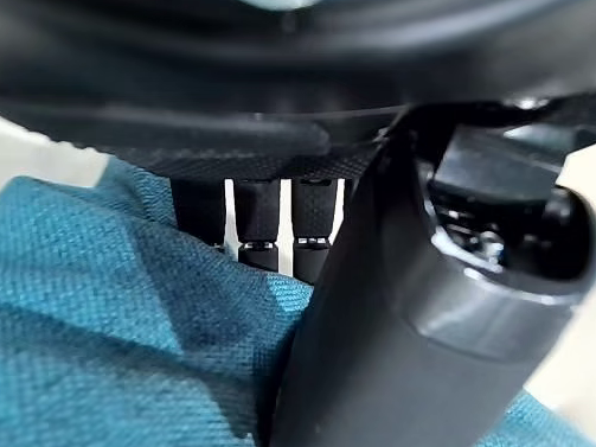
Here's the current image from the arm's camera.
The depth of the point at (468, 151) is 5.4 cm.
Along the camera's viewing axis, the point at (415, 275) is 5.3 cm out.
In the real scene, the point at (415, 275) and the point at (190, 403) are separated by 5.2 cm, point to point.
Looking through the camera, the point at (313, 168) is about 8.3 cm away.
